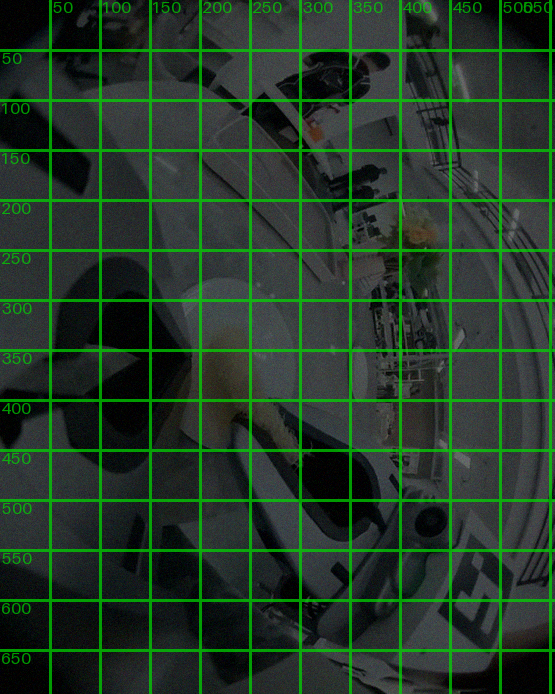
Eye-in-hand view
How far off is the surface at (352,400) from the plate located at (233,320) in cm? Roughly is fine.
40 centimetres.
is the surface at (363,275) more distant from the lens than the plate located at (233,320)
Yes.
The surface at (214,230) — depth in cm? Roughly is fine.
16 centimetres.
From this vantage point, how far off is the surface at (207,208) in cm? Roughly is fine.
15 centimetres.
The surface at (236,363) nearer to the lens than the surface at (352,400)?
Yes.
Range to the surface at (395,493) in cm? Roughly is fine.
8 centimetres.
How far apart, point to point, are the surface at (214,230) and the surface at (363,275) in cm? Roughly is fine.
47 centimetres.
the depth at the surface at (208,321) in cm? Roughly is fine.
14 centimetres.
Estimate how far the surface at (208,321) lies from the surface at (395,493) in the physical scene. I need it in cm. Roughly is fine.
18 centimetres.
